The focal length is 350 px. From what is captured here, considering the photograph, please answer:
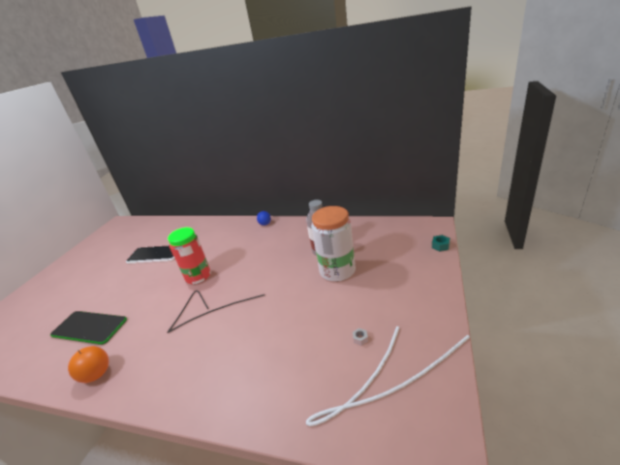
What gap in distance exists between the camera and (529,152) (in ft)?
4.931

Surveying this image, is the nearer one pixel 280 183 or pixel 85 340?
pixel 85 340

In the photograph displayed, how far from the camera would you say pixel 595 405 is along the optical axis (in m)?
1.061

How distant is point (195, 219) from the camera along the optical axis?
1.148 meters

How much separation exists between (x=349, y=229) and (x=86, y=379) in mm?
563

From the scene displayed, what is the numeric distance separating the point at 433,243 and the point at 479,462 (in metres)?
0.466

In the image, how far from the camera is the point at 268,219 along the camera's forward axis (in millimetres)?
1024

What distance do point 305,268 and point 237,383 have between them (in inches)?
12.42

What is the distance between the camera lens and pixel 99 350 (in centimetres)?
64.9

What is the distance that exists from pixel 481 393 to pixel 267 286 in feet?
2.774

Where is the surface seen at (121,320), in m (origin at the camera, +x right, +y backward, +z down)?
(-0.418, -0.772, 0.194)

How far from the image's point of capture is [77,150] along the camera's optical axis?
3.669 ft

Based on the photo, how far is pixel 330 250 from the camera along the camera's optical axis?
0.732m

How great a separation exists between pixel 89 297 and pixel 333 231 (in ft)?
2.115

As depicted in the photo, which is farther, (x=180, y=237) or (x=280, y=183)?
(x=280, y=183)

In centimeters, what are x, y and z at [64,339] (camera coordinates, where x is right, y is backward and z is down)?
(-53.4, -75.7, 23.3)

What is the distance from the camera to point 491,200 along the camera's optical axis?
2.128 m

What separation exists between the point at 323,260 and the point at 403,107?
1.477 ft

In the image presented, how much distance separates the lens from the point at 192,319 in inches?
29.41

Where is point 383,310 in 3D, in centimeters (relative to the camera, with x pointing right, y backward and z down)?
(14.5, -69.1, 15.5)

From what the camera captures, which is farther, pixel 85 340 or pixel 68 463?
pixel 68 463
